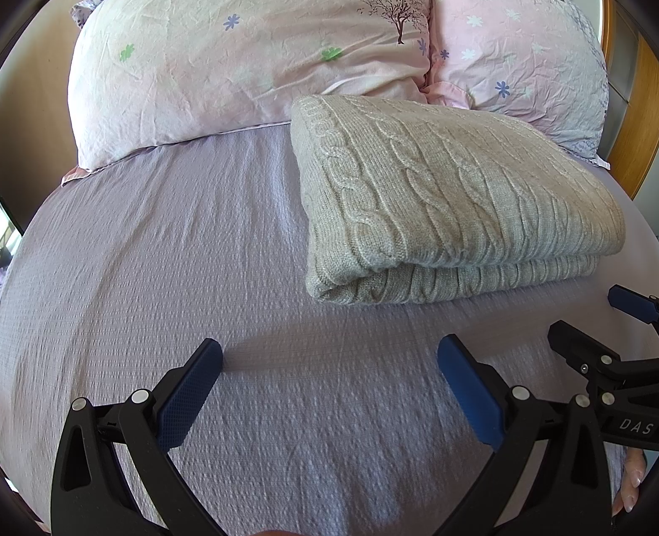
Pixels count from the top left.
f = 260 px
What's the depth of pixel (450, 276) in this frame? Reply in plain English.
It's roughly 0.112 meters from the lens.
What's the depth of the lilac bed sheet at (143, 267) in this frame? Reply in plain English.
It's roughly 0.145 meters from the lens.
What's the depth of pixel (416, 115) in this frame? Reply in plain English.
It's roughly 0.126 meters from the lens.
